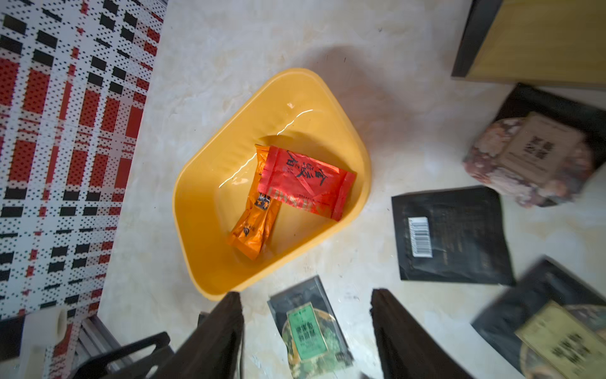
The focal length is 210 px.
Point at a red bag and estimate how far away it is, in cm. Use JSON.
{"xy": [310, 184], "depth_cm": 23.9}
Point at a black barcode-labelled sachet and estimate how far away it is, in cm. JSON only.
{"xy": [417, 223], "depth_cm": 21.2}
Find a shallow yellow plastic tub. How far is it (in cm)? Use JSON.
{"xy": [293, 116], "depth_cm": 27.6}
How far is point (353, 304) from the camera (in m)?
0.23
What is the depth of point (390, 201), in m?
0.23
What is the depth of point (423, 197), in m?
0.21
